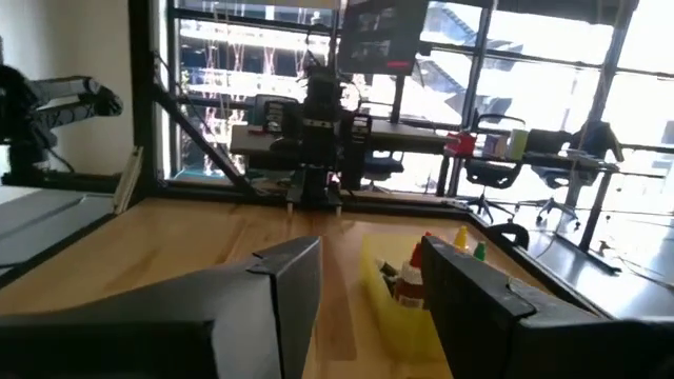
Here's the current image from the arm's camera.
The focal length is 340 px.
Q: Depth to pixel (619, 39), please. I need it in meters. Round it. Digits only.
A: 3.49
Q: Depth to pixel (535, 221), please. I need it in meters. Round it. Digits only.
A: 3.48
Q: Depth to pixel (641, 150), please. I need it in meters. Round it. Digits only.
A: 3.65
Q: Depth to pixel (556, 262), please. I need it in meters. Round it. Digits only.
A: 2.70
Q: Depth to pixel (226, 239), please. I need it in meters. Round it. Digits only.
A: 0.57
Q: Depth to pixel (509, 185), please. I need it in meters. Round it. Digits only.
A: 3.17
